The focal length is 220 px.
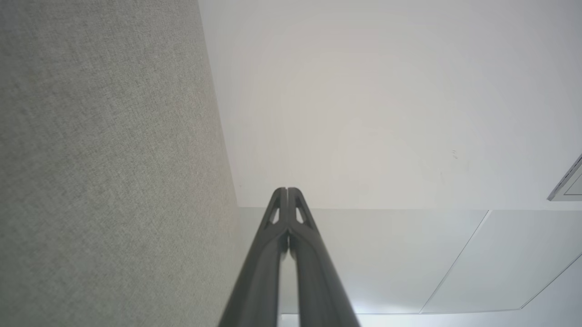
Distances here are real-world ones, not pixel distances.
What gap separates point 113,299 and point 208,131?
220 millimetres

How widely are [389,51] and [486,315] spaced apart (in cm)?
148.9

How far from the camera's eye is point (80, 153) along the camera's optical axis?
13.3 cm

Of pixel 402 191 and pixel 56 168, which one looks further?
pixel 402 191

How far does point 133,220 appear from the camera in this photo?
176 mm

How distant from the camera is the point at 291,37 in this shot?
0.476 metres

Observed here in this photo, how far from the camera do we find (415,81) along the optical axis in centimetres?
48.7

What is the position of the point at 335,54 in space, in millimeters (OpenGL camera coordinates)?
(98, 221, -485)

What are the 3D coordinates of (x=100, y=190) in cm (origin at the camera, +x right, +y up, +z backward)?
(-12.8, -2.3, -14.7)

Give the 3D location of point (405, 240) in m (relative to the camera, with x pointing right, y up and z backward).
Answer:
(0.429, -0.314, -0.825)

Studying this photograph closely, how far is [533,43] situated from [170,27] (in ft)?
2.196

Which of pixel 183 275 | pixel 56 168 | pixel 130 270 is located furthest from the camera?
pixel 183 275

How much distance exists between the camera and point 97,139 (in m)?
0.145

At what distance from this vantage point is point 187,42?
270mm

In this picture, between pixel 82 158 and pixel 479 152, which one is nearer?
pixel 82 158

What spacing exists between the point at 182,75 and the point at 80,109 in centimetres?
13.6

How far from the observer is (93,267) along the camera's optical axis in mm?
142

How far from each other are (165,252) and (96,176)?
111 millimetres

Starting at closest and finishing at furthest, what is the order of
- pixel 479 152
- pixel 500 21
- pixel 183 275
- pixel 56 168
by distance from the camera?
pixel 56 168, pixel 183 275, pixel 500 21, pixel 479 152

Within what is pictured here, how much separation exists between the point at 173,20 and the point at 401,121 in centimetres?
50.5

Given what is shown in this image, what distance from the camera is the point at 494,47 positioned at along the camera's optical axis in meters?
0.439

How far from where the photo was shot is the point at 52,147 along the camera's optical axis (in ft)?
0.383
